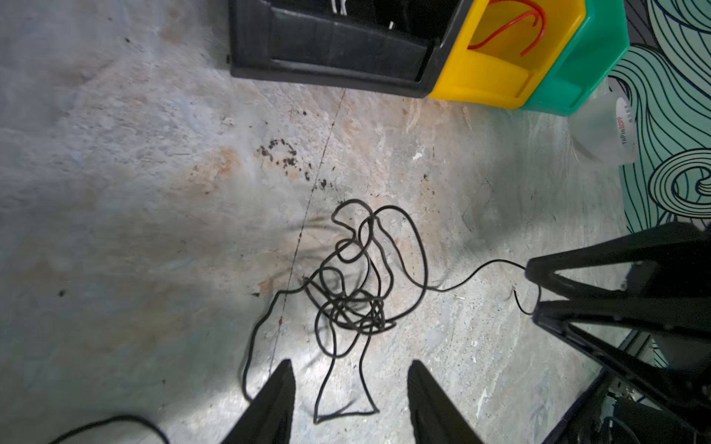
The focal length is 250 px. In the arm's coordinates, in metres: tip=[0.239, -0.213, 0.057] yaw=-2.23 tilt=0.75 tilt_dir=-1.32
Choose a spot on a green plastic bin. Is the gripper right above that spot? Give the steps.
Green plastic bin: at (596, 48)
Where the gripper would land: (300, 335)
Gap right in the picture ≈ 0.288 m
Gap up in the picture ≈ 0.237 m
Picture right, in the arm's axes = (cos(yaw), sin(yaw)) = (cos(-2.23), sin(-2.23)) = (-0.612, -0.790)
Picture up, in the arm's axes = (-sin(yaw), cos(yaw)) = (0.790, -0.612)
Move = gap right · picture right + gap up · picture up = 0.288 · (-0.612, -0.790) + 0.237 · (0.790, -0.612) = (0.011, -0.373) m
Goal = tip + move = (0.239, -0.213) + (0.011, -0.373) = (0.250, -0.586) m
Distance to move = √(0.011² + (-0.373)²) = 0.373 m
Lined up (within 0.02 m)? 0.373 ≥ 0.02, so no
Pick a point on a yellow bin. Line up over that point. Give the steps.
Yellow bin: at (492, 76)
Where the gripper would land: (300, 335)
Gap right in the picture ≈ 0.129 m
Gap up in the picture ≈ 0.163 m
Picture right, in the arm's axes = (cos(yaw), sin(yaw)) = (cos(-2.23), sin(-2.23)) = (-0.612, -0.790)
Picture up, in the arm's axes = (-sin(yaw), cos(yaw)) = (0.790, -0.612)
Move = gap right · picture right + gap up · picture up = 0.129 · (-0.612, -0.790) + 0.163 · (0.790, -0.612) = (0.050, -0.202) m
Goal = tip + move = (0.239, -0.213) + (0.050, -0.202) = (0.289, -0.415) m
Distance to move = √(0.050² + (-0.202)²) = 0.208 m
Lined up before the move (within 0.02 m)? 0.208 ≥ 0.02, so no
